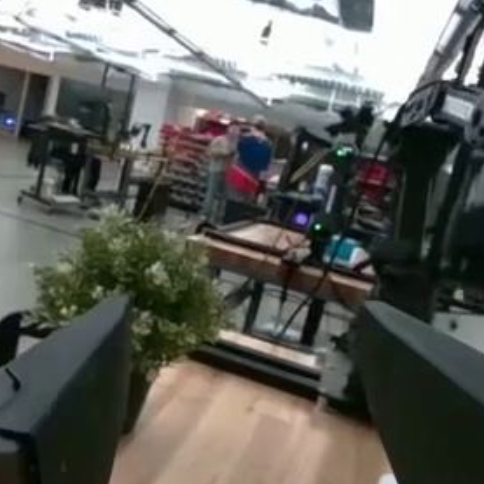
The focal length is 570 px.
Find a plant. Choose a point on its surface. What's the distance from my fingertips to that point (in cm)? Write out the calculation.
Where the fingertips would meet: at (253, 331), depth ~ 11.0 cm
Plant: at (137, 261), depth ~ 51.3 cm
Forward = object depth - fingertip depth = 51.3 - 11.0 = 40.3 cm
Right of the fingertips ~ -6.8 cm
Down from the fingertips ~ 0.7 cm
Distance = sqrt(forward**2 + right**2 + down**2) = sqrt(40.3**2 + (-6.8)**2 + 0.7**2) = 40.9 cm
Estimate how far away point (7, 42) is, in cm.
509.3
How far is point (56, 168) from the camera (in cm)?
509.0
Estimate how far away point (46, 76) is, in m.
5.12
